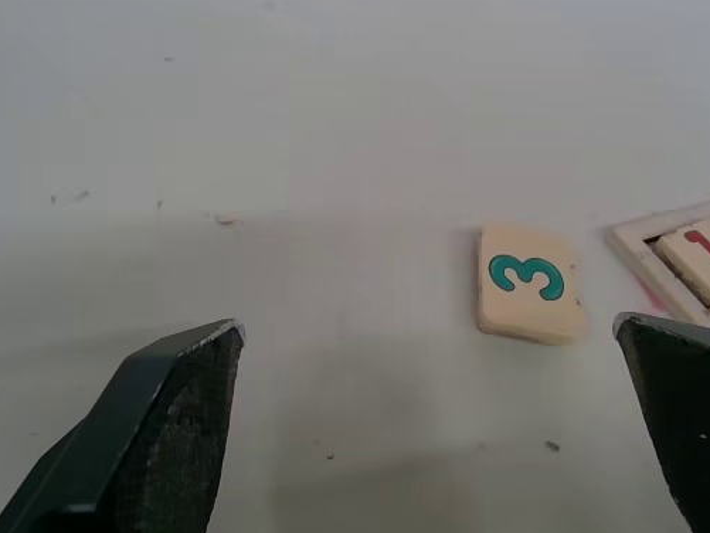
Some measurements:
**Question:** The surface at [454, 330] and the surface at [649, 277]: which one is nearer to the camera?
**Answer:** The surface at [454, 330].

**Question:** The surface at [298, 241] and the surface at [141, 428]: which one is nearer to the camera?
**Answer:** The surface at [141, 428].

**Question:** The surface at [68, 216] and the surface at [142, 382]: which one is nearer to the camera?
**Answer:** The surface at [142, 382].

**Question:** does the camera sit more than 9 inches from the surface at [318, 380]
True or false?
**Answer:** False.

